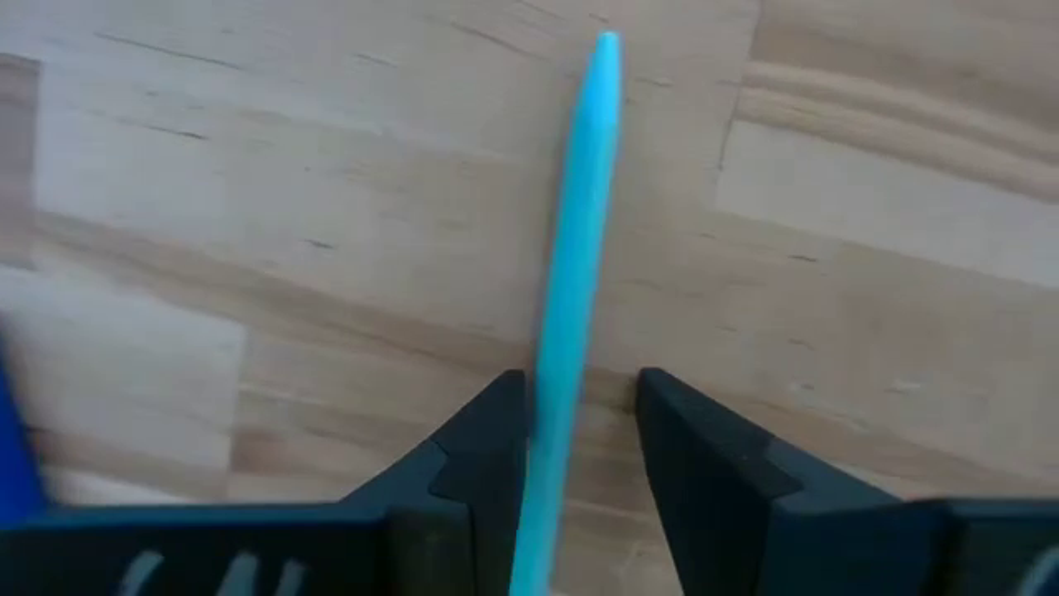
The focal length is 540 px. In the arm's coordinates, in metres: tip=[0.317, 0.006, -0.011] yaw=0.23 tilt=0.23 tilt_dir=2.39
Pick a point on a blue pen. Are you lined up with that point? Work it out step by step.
Blue pen: pixel (598, 113)
Spot straight below the gripper: (590, 389)
Gap right in the image: about 0.000 m
Gap up in the image: about 0.052 m
Image right, in the arm's axes = (cos(yaw), sin(yaw)) = (cos(0.23), sin(0.23)) = (0.974, 0.228)
Image up, in the arm's axes = (-sin(yaw), cos(yaw)) = (-0.228, 0.974)
Move = gap right * image right + gap up * image up = 0.000 * (0.974, 0.228) + 0.052 * (-0.228, 0.974) = (-0.012, 0.051) m
New position = tip + move = (0.317, 0.006) + (-0.012, 0.051) = (0.305, 0.057) m
Length of the move = sqrt((-0.012)^2 + 0.051^2) = 0.052 m
Lined up (within 0.02 m)? 0.052 >= 0.02, so no
